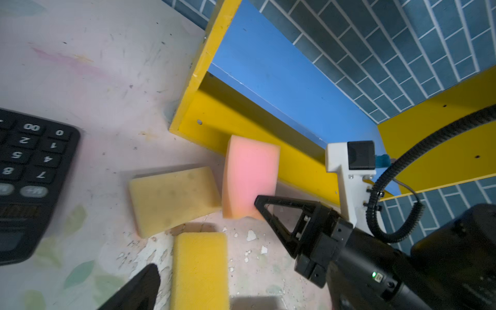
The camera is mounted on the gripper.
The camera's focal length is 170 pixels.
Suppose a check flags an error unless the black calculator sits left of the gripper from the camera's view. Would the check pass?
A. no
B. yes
B
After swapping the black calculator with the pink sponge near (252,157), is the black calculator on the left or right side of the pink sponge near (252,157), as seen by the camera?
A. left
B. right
B
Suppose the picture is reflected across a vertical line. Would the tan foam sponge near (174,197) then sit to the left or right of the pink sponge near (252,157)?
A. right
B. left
A
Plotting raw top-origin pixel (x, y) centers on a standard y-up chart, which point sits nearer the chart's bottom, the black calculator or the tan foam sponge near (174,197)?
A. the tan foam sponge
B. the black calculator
B
